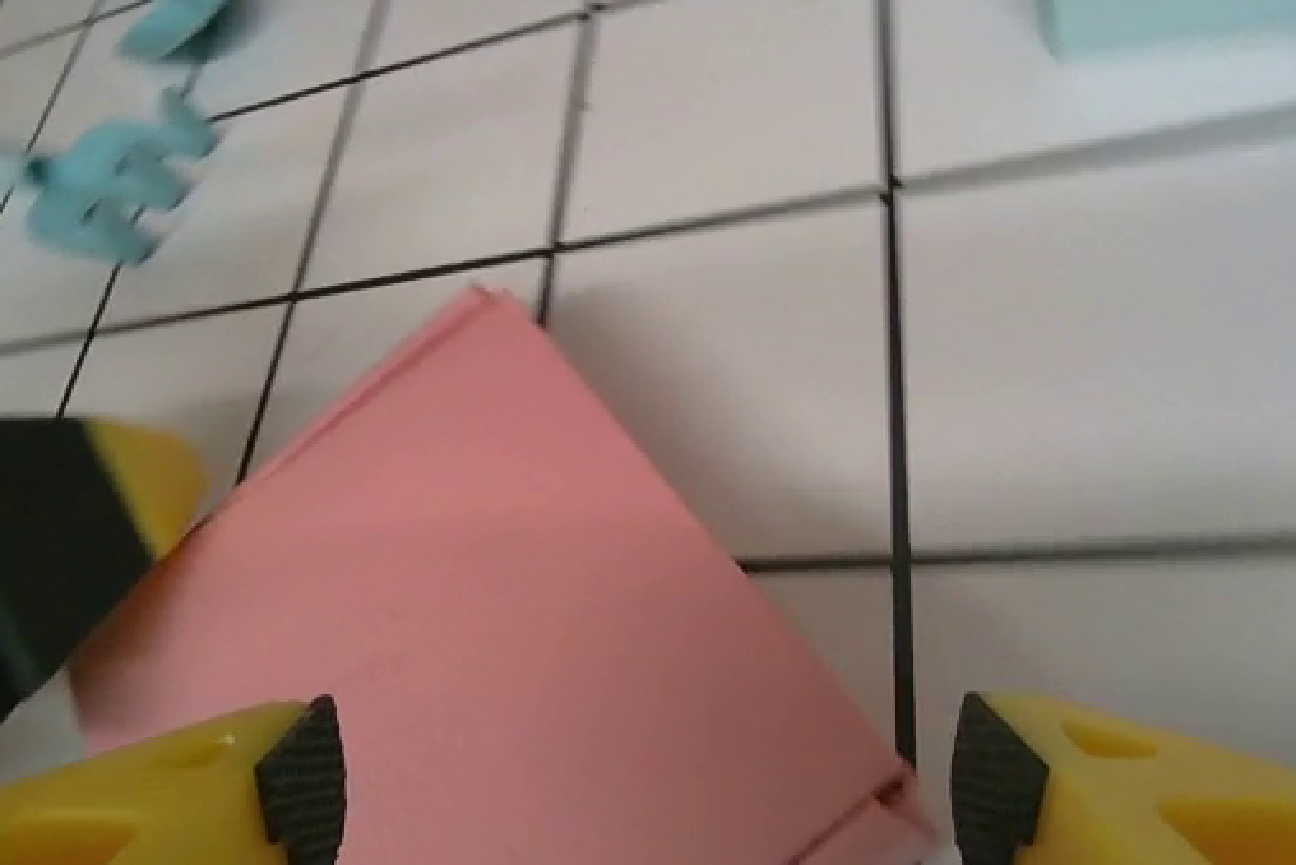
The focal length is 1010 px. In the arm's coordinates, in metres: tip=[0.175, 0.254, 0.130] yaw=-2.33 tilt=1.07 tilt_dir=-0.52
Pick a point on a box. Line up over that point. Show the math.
Box: at (498, 623)
Going straight down, the gripper lands at: (869, 853)
Error right in the image ~ -0.067 m
Error up in the image ~ 0.046 m
Image right, in the arm's axes = (cos(yaw), sin(yaw)) = (cos(-2.33), sin(-2.33)) = (-0.688, -0.725)
Image up, in the arm's axes = (-sin(yaw), cos(yaw)) = (0.725, -0.688)
Move = error right * image right + error up * image up = -0.067 * (-0.688, -0.725) + 0.046 * (0.725, -0.688) = (0.079, 0.017) m
Target = tip + move = (0.175, 0.254) + (0.079, 0.017) = (0.254, 0.271) m
Distance to move = sqrt(0.079**2 + 0.017**2) = 0.081 m
Lined up already (within 0.02 m)? 0.081 >= 0.02, so no
